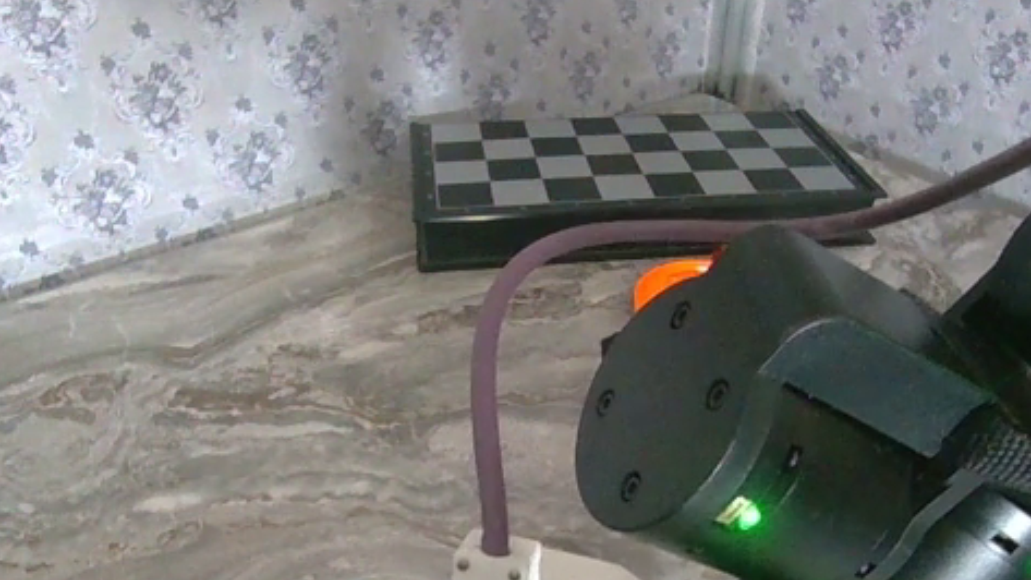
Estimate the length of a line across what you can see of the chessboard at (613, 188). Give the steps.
Real size: about 35.3 cm
Edge pixels: (414, 196), (873, 179)
Size in the image = sqrt((873 - 414)^2 + (196 - 179)^2) = 459 px
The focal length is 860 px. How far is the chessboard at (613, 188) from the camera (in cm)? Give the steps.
Distance = focal length * real size / size in the image = 860 * 35.3 / 459 = 66.1 cm
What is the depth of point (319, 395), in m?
0.507
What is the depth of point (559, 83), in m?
0.845
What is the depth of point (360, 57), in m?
0.697
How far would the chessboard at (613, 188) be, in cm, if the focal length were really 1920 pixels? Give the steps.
Distance = focal length * real size / size in the image = 1920 * 35.3 / 459 = 147.7 cm
